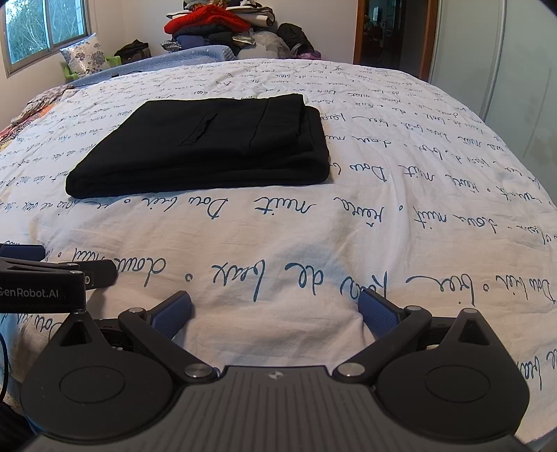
Q1. Find the depth of the point at (334, 291). No need to be exact. Answer in a sentence.
A1. From where the picture was taken, the point at (334, 291) is about 15 cm away.

Q2. How far from the camera would you say the point at (150, 164) is? No need to be exact. Answer in a sentence.
A2. Seen from the camera, the point at (150, 164) lies at a depth of 21 cm.

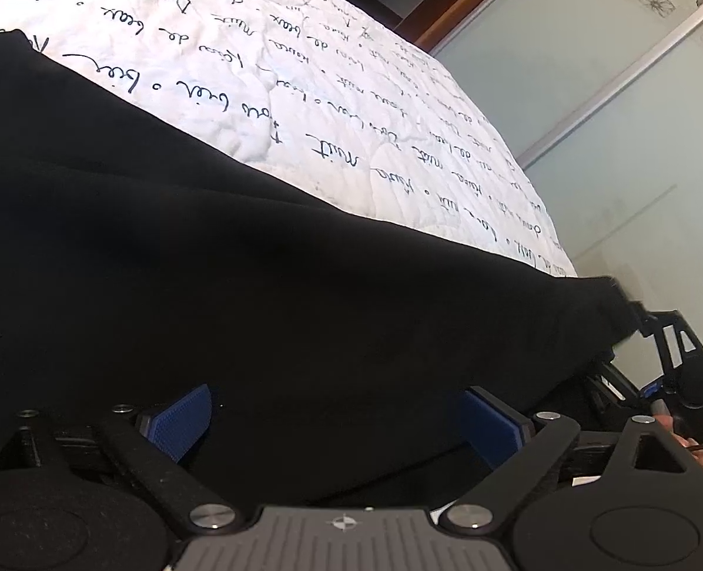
Q3. Find the depth of the point at (260, 327). No need to be exact. Answer in a sentence.
A3. From where the picture was taken, the point at (260, 327) is about 17 cm away.

Q4. How far from the camera would you say the point at (529, 14) is? No need to be exact. Answer in a sentence.
A4. Seen from the camera, the point at (529, 14) lies at a depth of 111 cm.

